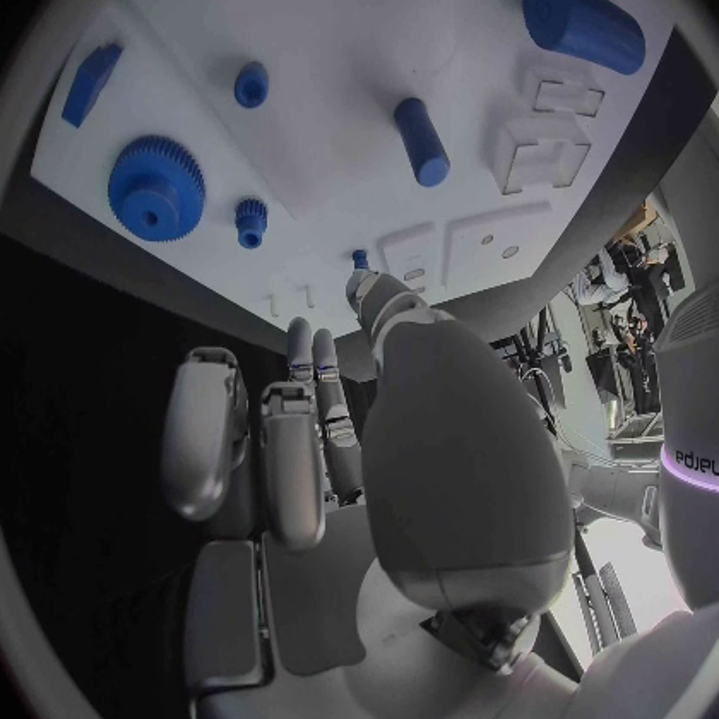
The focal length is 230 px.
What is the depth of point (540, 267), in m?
0.306
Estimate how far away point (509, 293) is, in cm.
37.9
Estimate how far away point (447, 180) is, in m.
0.143
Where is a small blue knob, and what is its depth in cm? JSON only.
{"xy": [249, 218], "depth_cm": 11.8}
